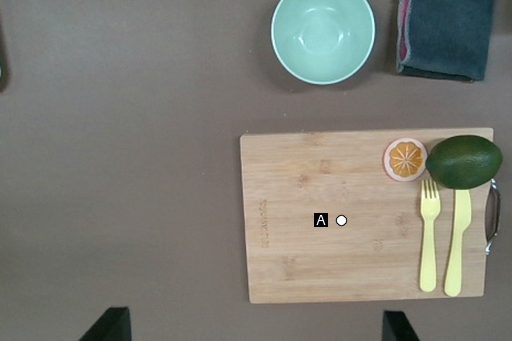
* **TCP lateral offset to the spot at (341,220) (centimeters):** right: 9
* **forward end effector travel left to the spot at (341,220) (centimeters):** 40
